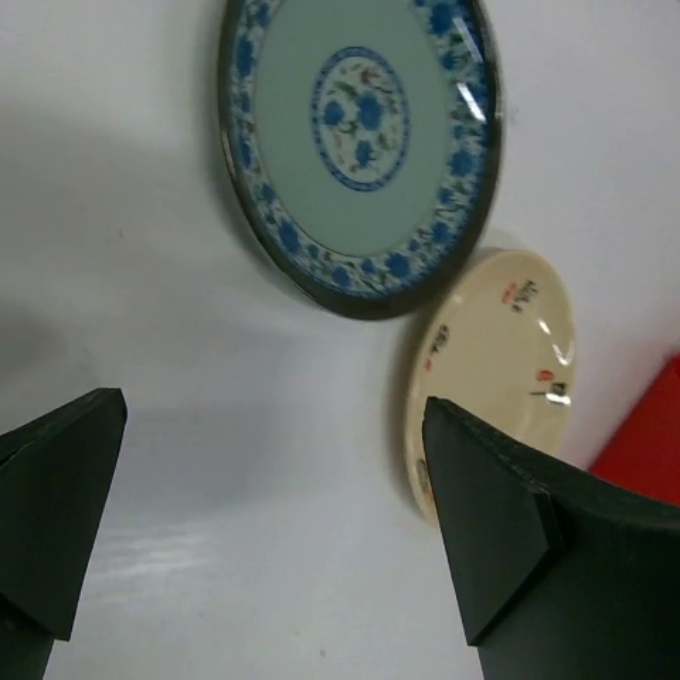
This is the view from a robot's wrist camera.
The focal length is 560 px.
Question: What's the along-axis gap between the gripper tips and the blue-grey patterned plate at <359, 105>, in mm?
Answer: 120 mm

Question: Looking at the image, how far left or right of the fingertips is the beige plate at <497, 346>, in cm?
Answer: 11.4 cm to the right

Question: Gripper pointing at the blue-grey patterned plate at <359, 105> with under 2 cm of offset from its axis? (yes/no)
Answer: no

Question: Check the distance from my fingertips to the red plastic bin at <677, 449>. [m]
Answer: 0.370 m

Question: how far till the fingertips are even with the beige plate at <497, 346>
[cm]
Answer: 10.5 cm

